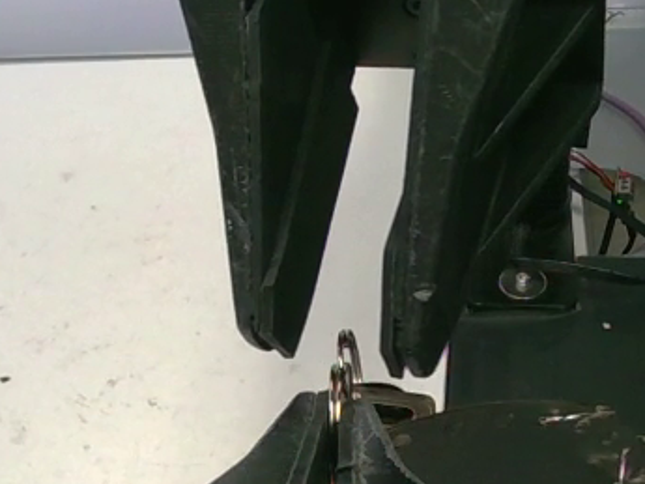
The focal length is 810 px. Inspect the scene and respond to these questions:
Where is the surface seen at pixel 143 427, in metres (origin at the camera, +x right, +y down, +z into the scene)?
(-0.106, 0.110, 0.478)

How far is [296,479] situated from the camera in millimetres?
99

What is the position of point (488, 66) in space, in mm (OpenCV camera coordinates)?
(27, -28, 132)

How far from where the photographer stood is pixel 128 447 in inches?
18.45

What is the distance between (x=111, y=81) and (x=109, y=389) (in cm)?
38.0

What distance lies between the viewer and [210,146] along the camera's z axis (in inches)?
27.11

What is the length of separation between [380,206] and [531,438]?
253 mm

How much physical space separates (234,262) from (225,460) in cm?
32.4

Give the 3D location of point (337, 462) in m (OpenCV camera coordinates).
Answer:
(0.002, 0.036, 0.128)

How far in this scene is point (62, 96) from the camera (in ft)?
2.57

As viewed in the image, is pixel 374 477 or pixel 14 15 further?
pixel 14 15

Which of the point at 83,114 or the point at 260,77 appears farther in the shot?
the point at 83,114

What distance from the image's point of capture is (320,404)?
13.7 centimetres

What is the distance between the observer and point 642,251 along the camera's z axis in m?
0.53

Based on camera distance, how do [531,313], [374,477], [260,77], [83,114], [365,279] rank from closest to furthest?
[374,477]
[260,77]
[531,313]
[365,279]
[83,114]

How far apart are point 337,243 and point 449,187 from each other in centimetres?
44.0

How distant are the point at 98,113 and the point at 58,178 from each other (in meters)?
0.10

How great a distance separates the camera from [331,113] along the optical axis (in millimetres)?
174

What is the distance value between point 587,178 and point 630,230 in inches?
2.44

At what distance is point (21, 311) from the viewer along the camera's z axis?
570mm

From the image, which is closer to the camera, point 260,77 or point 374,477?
point 374,477

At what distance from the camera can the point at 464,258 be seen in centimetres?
14.9

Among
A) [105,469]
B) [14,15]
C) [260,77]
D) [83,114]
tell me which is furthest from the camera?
[14,15]
